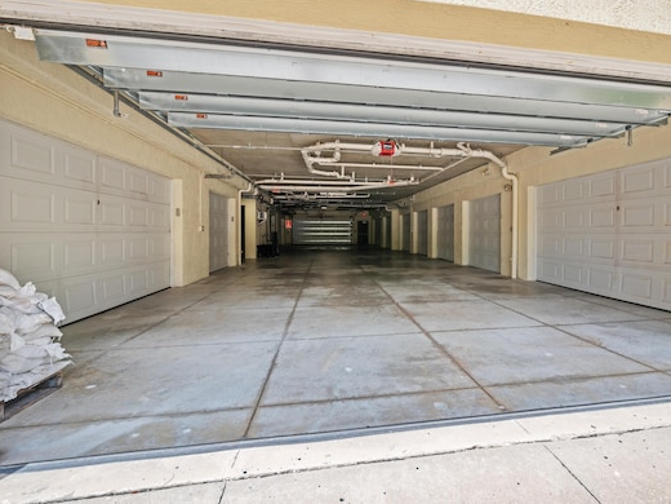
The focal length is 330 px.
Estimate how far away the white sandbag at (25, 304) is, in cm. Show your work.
Endpoints: (3, 304), (46, 298)
True size ≈ 26.9 cm
Size in pixels = √((46 − 3)² + (304 − 298)²) = 43 px
Distance from the camera = focal length × true size ÷ size in pixels = 330 × 26.9 ÷ 43 = 206.4 cm
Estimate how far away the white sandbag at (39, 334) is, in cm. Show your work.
Endpoints: (21, 336), (61, 332)
True size ≈ 25.3 cm
Size in pixels = √((61 − 21)² + (336 − 332)²) = 40 px
Distance from the camera = focal length × true size ÷ size in pixels = 330 × 25.3 ÷ 40 = 208.7 cm
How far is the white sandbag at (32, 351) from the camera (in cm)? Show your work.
Endpoints: (12, 352), (47, 352)
True size ≈ 21.1 cm
Size in pixels = 47 − 12 = 35 px
Distance from the camera = focal length × true size ÷ size in pixels = 330 × 21.1 ÷ 35 = 198.9 cm
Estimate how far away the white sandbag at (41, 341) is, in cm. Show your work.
Endpoints: (26, 343), (53, 338)
True size ≈ 16.9 cm
Size in pixels = √((53 − 26)² + (343 − 338)²) = 27 px
Distance from the camera = focal length × true size ÷ size in pixels = 330 × 16.9 ÷ 27 = 206.6 cm
